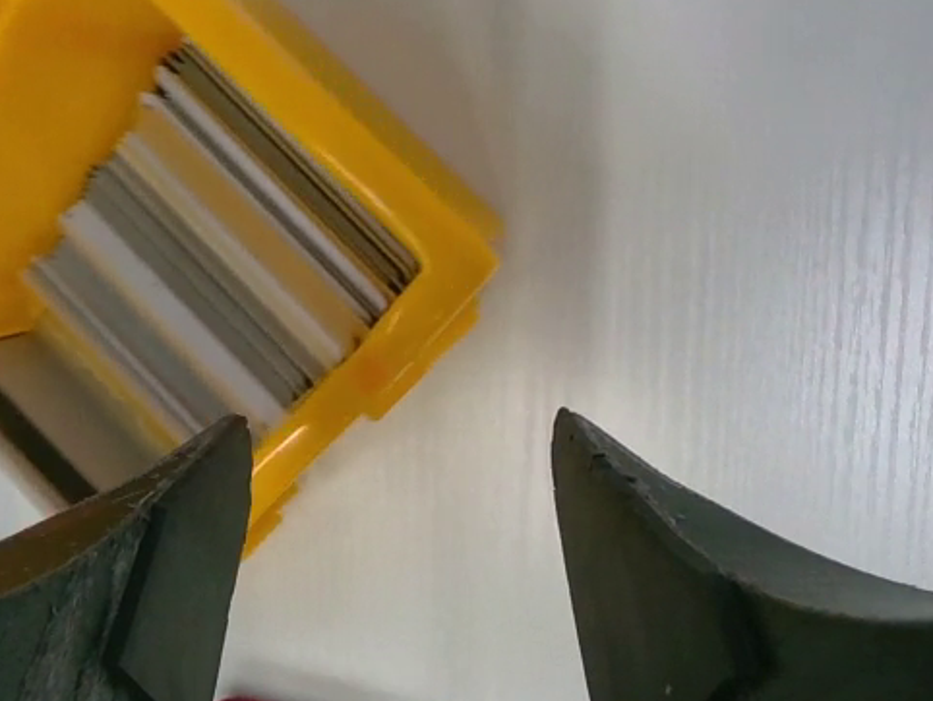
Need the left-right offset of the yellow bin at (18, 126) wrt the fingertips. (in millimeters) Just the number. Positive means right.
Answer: -96
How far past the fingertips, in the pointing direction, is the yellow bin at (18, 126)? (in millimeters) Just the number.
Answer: 77
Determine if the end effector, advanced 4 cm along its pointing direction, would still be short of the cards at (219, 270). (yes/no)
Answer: Yes
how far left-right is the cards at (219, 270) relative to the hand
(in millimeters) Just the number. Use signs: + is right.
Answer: -50
